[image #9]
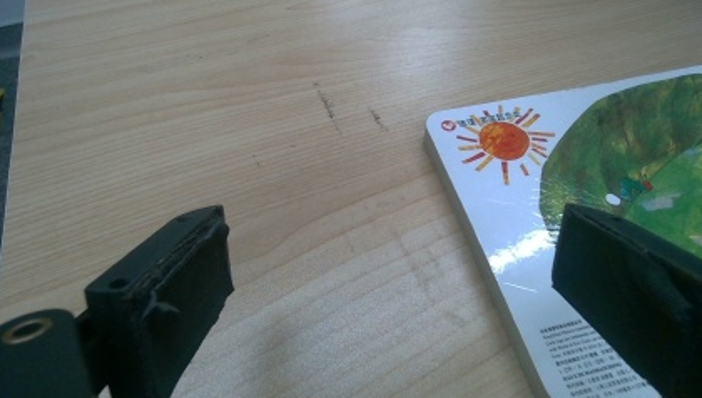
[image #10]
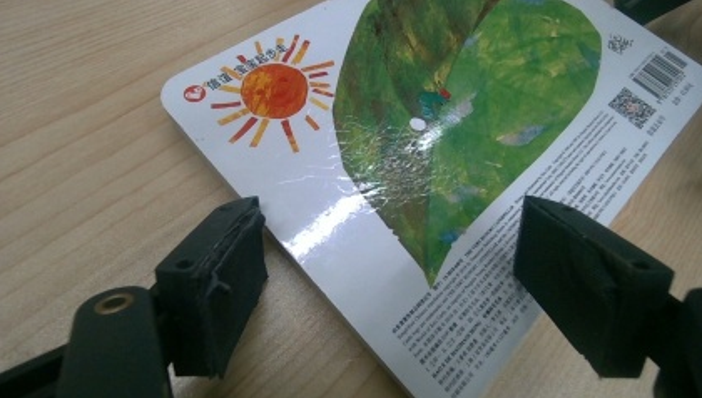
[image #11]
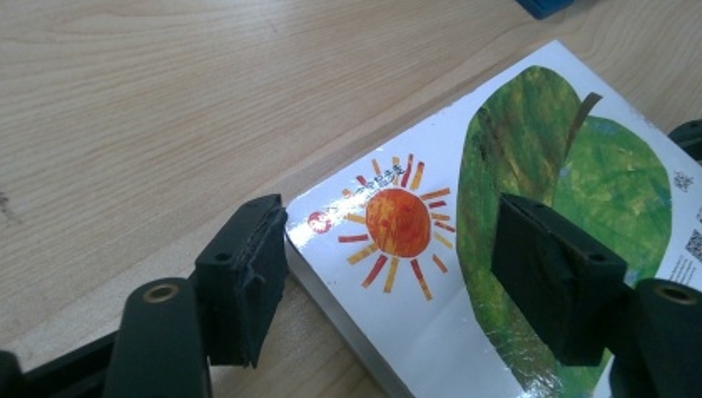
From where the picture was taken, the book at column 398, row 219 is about one hundred six millimetres away.
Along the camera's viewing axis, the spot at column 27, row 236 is one hundred eleven millimetres out.
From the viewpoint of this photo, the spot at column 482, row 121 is one hundred forty-five millimetres away.
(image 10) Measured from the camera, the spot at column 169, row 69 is one hundred thirty-five millimetres away.
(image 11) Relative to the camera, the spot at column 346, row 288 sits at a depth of one hundred five millimetres.
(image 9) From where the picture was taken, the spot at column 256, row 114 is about one hundred eighty-seven millimetres away.
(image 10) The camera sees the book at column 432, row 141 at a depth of one hundred twenty millimetres.
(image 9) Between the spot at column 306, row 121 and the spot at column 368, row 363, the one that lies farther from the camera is the spot at column 306, row 121.
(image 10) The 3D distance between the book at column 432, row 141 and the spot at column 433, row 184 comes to sixteen millimetres.
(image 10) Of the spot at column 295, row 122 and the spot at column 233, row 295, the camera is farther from the spot at column 295, row 122.
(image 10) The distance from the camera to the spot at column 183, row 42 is one hundred forty-one millimetres.
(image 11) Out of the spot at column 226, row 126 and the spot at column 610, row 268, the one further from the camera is the spot at column 226, row 126.
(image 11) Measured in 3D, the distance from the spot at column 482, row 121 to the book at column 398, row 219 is sixty-six millimetres.
